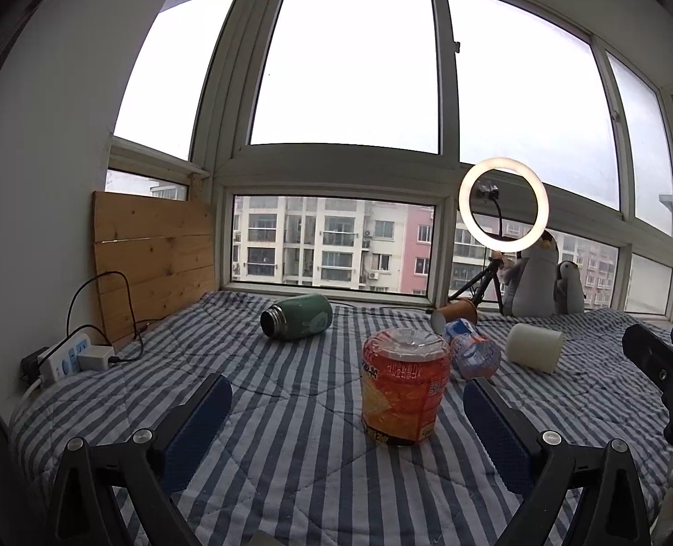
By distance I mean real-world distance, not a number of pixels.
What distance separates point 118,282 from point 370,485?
1.732 ft

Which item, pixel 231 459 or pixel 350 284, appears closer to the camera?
pixel 231 459

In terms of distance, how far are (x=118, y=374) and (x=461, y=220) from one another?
0.911 m

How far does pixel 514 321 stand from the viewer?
25.60 inches

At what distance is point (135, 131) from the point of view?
482mm

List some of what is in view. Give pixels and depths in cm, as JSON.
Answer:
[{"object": "green flask", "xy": [298, 322], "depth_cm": 47.9}, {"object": "wooden board", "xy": [154, 259], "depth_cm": 53.6}, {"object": "orange plastic cup", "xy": [405, 385], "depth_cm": 21.9}]

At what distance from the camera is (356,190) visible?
31.59 inches

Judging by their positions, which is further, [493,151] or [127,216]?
[493,151]

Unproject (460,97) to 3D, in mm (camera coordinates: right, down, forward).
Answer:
(407, -599, 750)

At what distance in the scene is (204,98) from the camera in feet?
2.348

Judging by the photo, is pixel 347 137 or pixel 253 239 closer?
pixel 347 137

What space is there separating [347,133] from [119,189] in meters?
0.648

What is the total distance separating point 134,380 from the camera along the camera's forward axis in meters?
0.279

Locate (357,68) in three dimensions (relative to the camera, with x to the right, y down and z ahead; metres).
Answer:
(0.061, -0.678, 0.752)

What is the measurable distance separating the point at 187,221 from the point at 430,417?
710mm

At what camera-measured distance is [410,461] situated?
0.207 metres

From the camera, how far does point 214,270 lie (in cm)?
83.0

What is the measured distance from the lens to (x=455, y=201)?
0.768 metres
